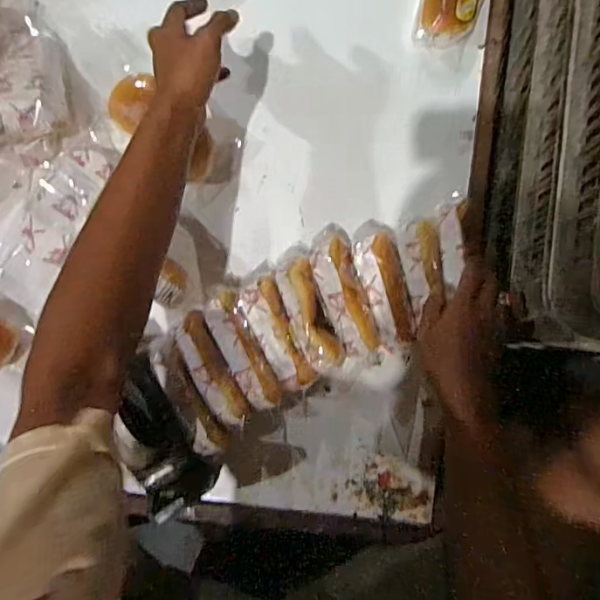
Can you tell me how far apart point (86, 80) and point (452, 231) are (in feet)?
1.587

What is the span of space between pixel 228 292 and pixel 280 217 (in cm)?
12.6

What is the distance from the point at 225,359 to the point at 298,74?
364 mm

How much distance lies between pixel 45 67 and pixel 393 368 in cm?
53.0

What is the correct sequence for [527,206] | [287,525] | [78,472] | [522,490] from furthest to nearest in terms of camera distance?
[287,525] > [527,206] > [522,490] > [78,472]

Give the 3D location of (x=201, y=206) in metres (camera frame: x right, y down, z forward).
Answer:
(-0.120, -0.113, 0.603)

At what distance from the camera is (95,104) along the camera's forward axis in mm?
621

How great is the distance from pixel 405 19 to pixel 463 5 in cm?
7.5

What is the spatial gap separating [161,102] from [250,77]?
0.225m

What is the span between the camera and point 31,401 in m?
0.337

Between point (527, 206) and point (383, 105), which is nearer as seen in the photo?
point (527, 206)

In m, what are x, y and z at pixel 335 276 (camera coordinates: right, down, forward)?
(0.040, -0.026, 0.553)

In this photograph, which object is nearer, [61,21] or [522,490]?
[522,490]

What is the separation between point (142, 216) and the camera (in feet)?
1.334

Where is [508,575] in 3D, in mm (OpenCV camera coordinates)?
(201, 265, 465)

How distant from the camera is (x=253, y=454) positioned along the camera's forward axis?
60.3cm

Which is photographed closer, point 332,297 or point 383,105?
point 332,297

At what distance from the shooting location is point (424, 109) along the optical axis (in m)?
0.612

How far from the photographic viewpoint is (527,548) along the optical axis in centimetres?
46.5

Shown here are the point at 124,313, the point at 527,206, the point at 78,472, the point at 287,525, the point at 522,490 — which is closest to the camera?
the point at 78,472

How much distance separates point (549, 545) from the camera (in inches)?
17.88

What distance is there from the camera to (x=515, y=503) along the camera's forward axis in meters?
0.484

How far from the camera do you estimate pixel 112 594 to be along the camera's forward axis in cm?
27.5
